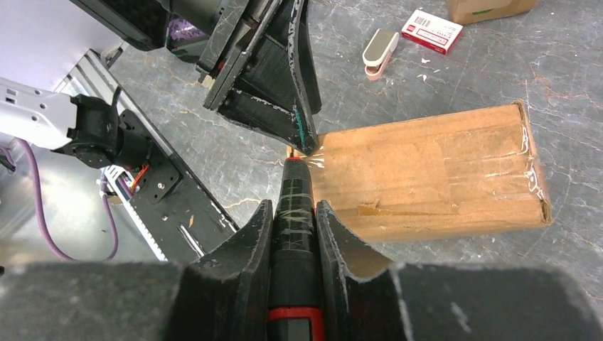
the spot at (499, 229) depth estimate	19.6 cm
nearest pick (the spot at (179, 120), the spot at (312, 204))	the spot at (312, 204)
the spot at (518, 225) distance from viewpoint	18.8 cm
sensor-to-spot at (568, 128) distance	34.7 cm
